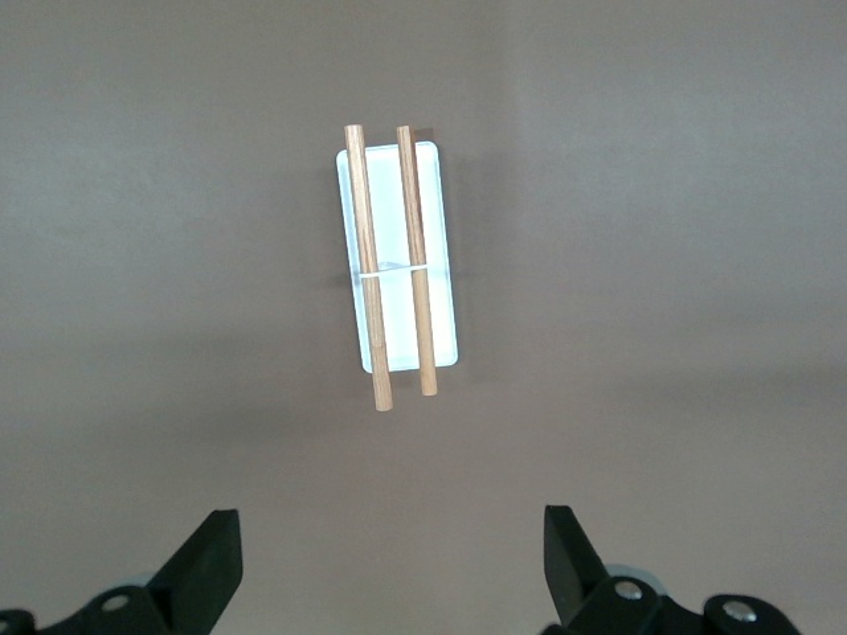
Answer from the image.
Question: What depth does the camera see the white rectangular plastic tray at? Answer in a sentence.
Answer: In this image, the depth of the white rectangular plastic tray is roughly 53.9 centimetres.

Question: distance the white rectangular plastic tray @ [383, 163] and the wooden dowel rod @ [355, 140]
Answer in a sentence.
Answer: Between the white rectangular plastic tray @ [383, 163] and the wooden dowel rod @ [355, 140], the distance is 13.7 centimetres.

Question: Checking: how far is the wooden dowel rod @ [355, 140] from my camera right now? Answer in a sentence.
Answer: The depth of the wooden dowel rod @ [355, 140] is 40.4 centimetres.

